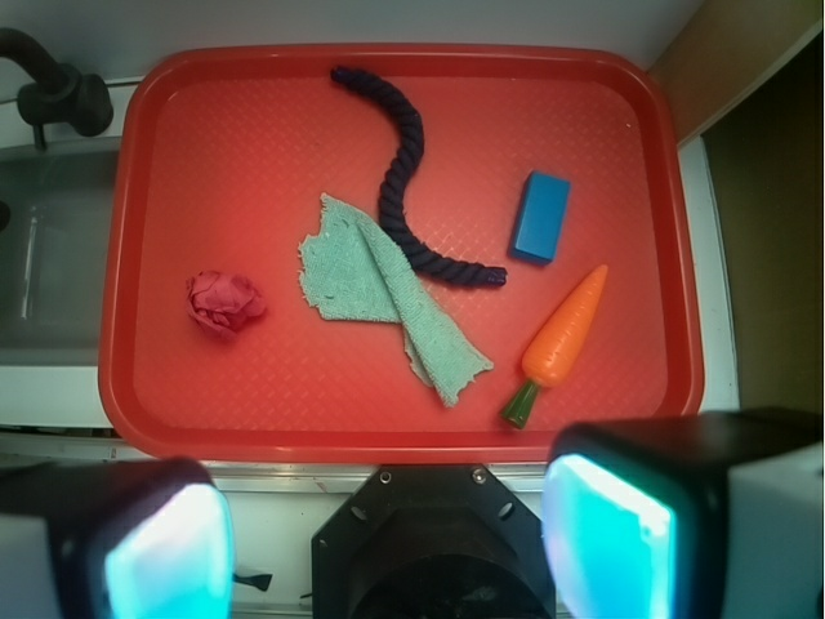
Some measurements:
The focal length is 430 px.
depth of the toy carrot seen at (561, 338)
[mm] Roughly 276 mm.
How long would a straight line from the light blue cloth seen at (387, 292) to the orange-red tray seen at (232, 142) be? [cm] Roughly 15.7 cm.
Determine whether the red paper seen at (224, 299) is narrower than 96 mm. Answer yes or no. Yes.
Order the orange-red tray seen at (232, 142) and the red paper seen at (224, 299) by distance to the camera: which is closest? The red paper.
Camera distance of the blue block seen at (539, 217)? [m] Roughly 0.290 m.
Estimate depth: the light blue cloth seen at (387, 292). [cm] Roughly 28.8 cm.
